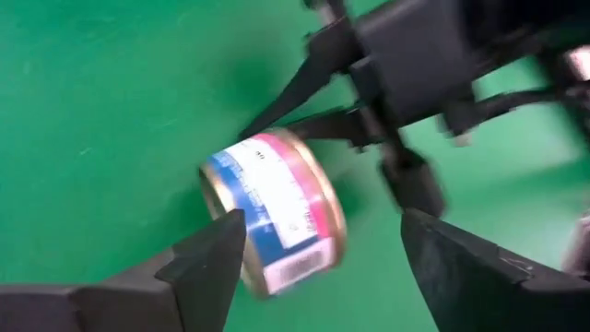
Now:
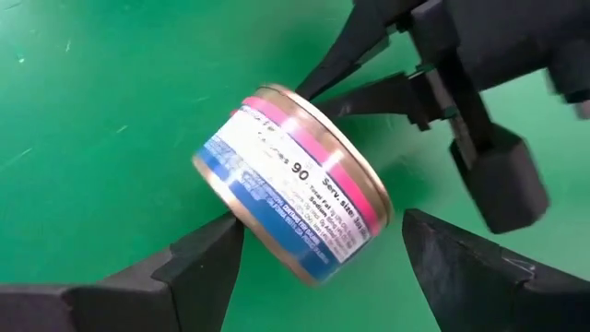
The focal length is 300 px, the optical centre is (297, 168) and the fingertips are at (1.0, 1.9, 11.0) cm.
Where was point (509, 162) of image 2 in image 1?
[421, 178]
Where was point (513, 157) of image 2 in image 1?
[423, 174]
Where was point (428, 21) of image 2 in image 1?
[362, 74]
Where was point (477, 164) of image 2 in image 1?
[402, 178]
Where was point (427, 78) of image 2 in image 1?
[361, 113]
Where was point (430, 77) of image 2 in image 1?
[363, 113]
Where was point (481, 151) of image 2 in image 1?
[405, 168]
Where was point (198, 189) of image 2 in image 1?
[166, 208]
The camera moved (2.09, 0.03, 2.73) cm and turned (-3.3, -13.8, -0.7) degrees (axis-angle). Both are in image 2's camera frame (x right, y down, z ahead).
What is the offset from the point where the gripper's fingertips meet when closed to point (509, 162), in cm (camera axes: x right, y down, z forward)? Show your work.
Same point in image 1: (421, 178)
Lens distortion: small
With the camera's turn undone = (421, 178) rotated by (3.3, 13.8, 0.7) degrees = (517, 163)
Disparity in x = 517 - 509 = 8 px, too small to triangulate
Estimated depth: about 11.9 cm
Right of the camera = (x - centre x) * depth / focal length = (509 - 297) * 11.9 / 300 = 8.4 cm
Down from the camera = (y - centre y) * depth / focal length = (162 - 168) * 11.9 / 300 = -0.2 cm
Offset = (right, down, depth) - fingertips = (8.4, -0.2, 11.9) - (1.0, 1.9, 11.0) = (7.4, -2.1, 0.9) cm
Would closing now pinch that exact spot? no
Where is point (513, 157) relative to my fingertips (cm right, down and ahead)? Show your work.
Same point in image 1: (423, 174)
Lens distortion: small
With the camera's turn undone = (423, 174) rotated by (3.3, 13.8, 0.7) degrees = (520, 158)
Disparity in x = 520 - 513 = 7 px, too small to triangulate
Estimated depth: about 11.9 cm
Right of the camera = (x - centre x) * depth / focal length = (513 - 297) * 11.9 / 300 = 8.6 cm
Down from the camera = (y - centre y) * depth / focal length = (157 - 168) * 11.9 / 300 = -0.4 cm
Offset = (right, down, depth) - fingertips = (8.6, -0.4, 11.9) - (1.0, 1.9, 11.0) = (7.6, -2.3, 0.9) cm
Would closing now pinch that exact spot? no
